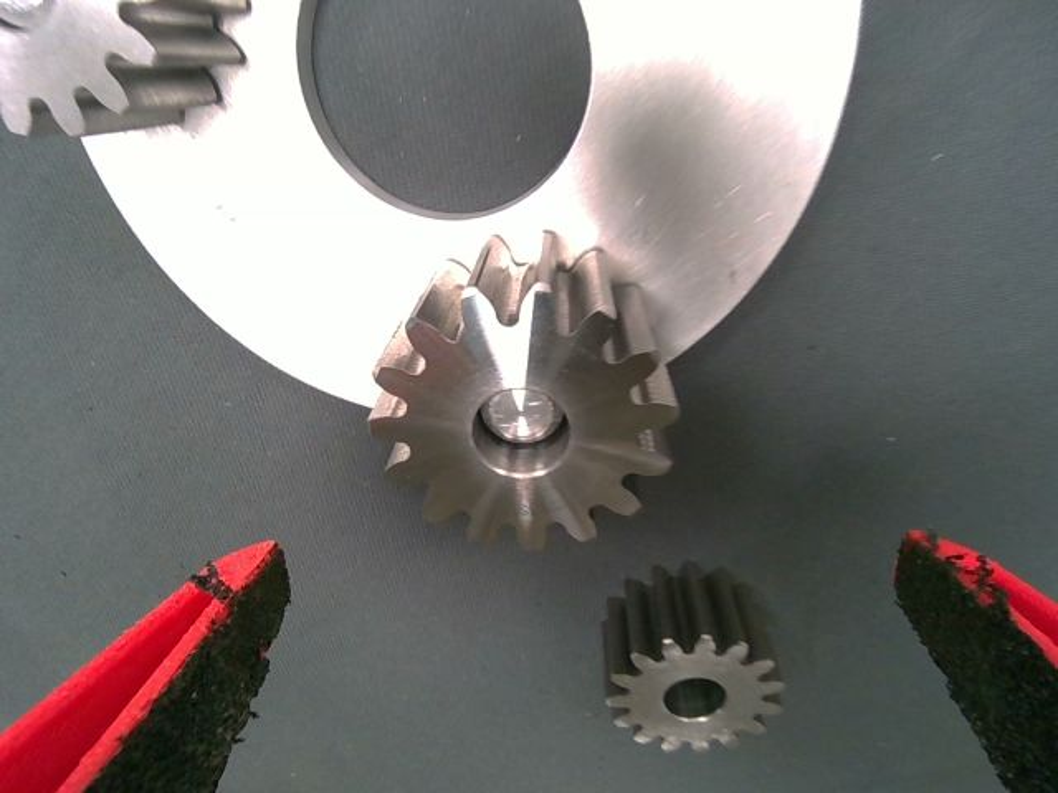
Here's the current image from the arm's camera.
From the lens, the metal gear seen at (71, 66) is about 8.4 cm away.
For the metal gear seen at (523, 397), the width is 4.5 cm.
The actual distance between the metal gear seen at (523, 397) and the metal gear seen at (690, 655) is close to 8.2 cm.
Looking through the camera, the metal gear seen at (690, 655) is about 14.8 cm away.
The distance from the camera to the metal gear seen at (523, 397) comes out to 10.8 cm.
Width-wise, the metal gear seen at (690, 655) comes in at 4.0 cm.
